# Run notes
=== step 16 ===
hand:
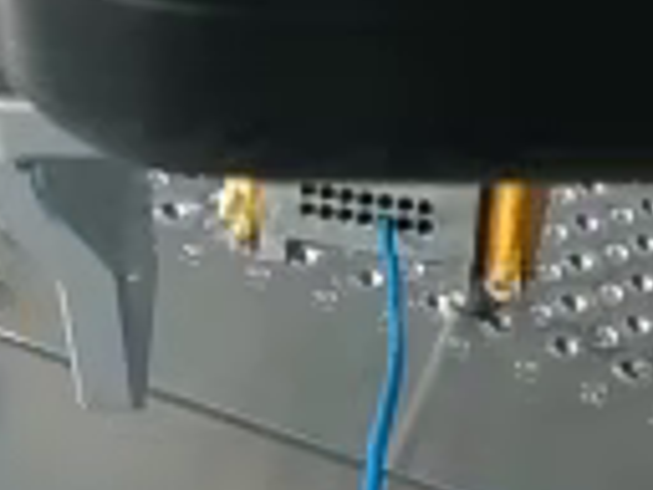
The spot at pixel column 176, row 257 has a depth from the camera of 433 millimeters.
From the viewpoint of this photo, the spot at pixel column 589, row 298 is 465 millimeters away.
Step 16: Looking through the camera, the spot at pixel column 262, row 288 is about 432 millimeters away.
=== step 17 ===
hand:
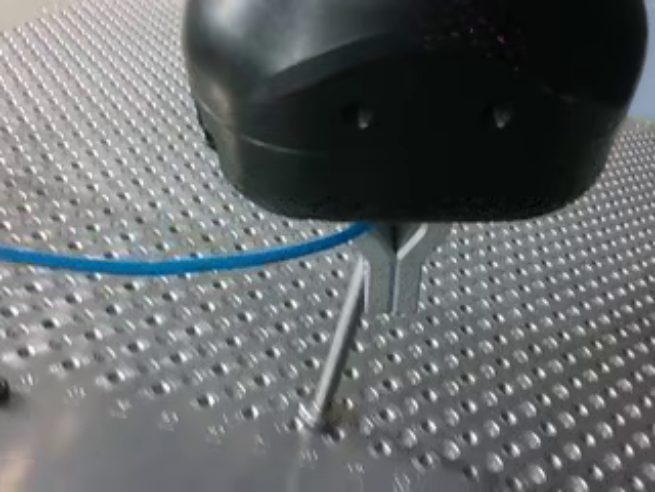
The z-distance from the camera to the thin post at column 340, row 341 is 250 millimeters.
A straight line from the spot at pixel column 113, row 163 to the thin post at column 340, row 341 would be 246 millimeters long.
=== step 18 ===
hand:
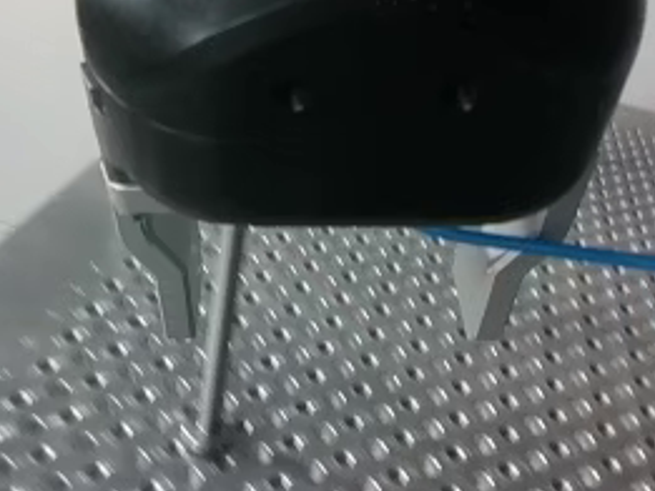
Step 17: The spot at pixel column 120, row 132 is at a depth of 462 millimeters.
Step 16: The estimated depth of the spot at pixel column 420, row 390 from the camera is 418 millimeters.
